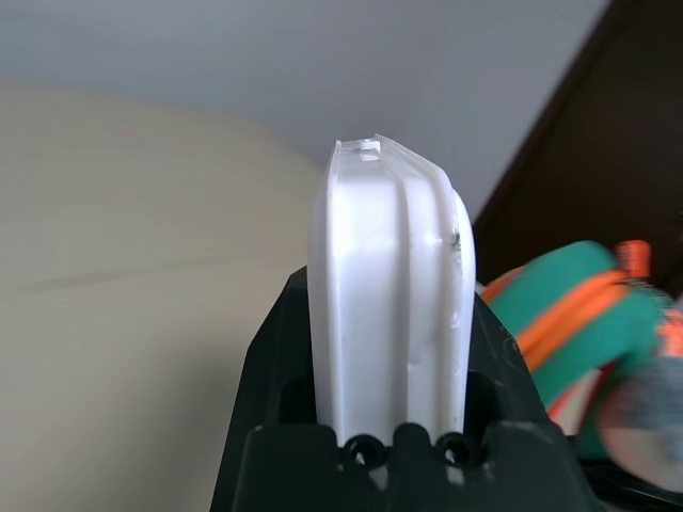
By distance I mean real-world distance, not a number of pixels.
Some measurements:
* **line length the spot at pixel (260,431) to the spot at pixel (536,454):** 4.1 centimetres
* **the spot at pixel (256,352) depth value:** 8.6 centimetres
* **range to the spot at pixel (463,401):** 7.5 centimetres
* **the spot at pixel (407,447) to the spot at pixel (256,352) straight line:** 3.7 centimetres
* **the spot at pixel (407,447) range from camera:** 6.2 centimetres
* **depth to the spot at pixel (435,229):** 7.2 centimetres
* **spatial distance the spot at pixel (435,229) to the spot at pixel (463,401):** 3.1 centimetres
